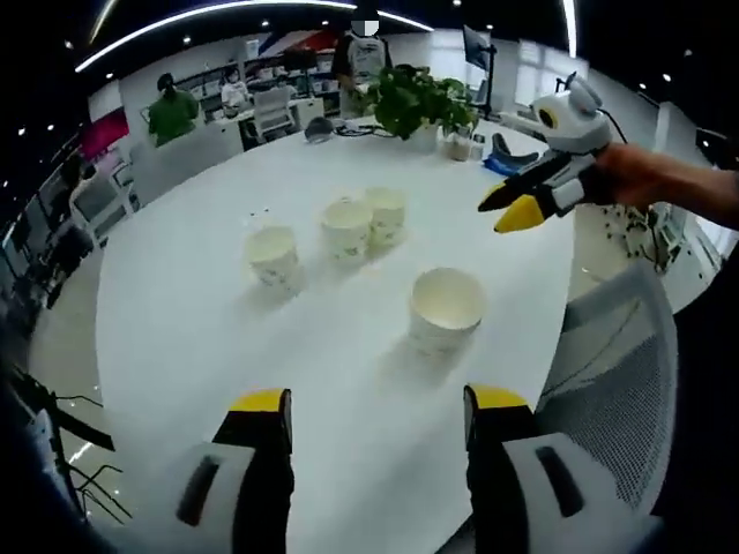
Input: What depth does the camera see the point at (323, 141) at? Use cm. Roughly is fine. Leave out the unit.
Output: 87
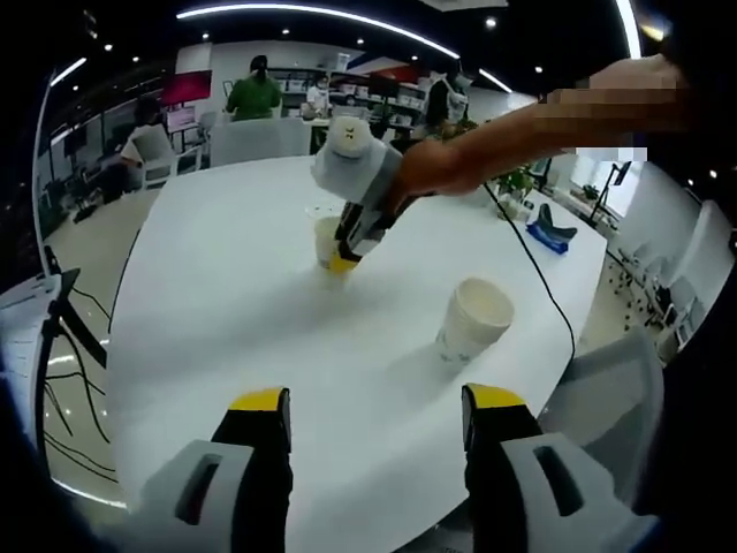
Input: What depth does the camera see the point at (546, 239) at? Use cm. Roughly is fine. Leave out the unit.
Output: 69
